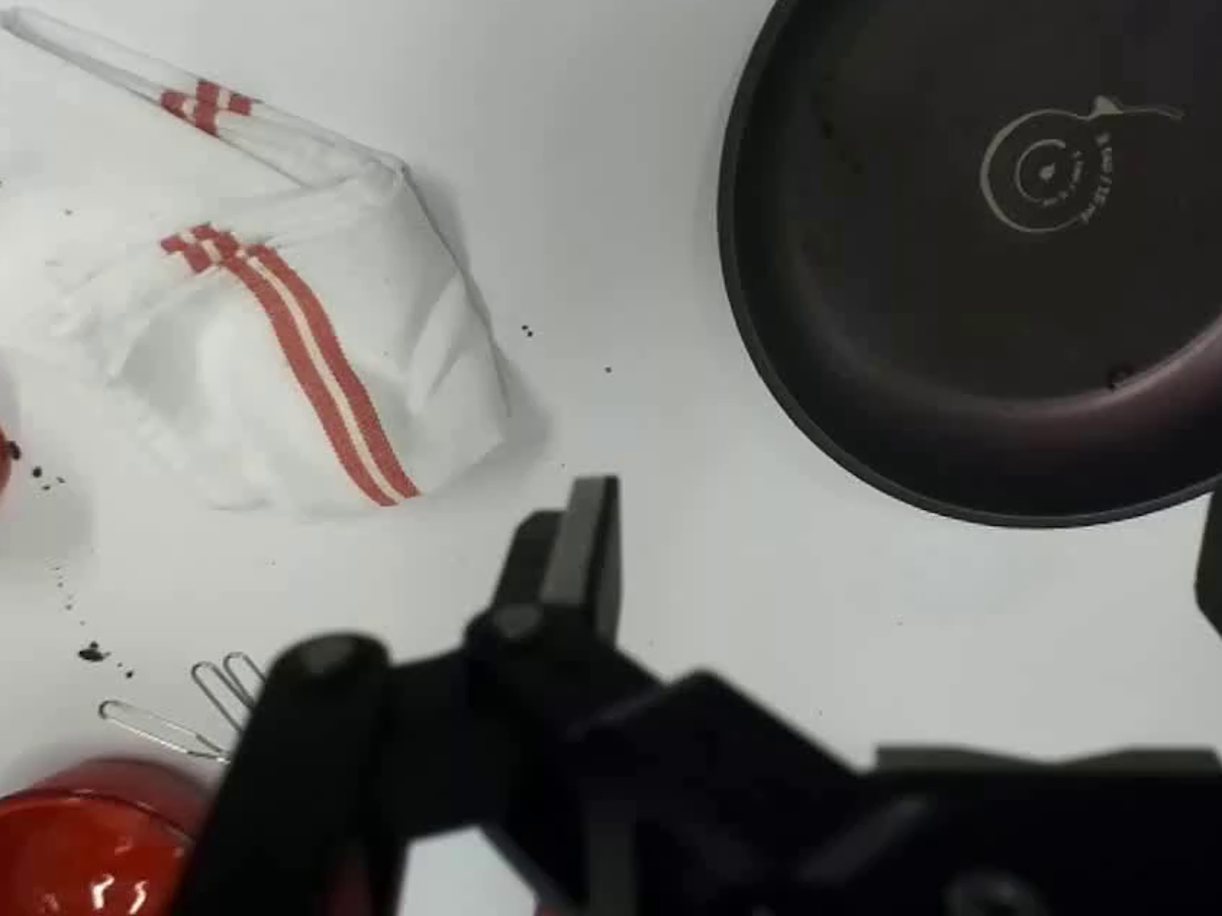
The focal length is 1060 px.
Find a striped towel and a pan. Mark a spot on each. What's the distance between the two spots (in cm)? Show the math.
Striped towel: pixel (193, 251), depth ≈ 45.5 cm
Pan: pixel (1121, 131), depth ≈ 48.0 cm
Offset in the image plane ≈ 41.1 cm
Depth offset = 48.0 - 45.5 = 2.5 cm
Straight-line distance = √(offset in the image plane² + depth offset²) = √(41.1² + 2.5²) = 41.2 cm
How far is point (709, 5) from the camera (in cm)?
45.6
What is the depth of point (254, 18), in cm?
45.4
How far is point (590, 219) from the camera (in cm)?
49.6
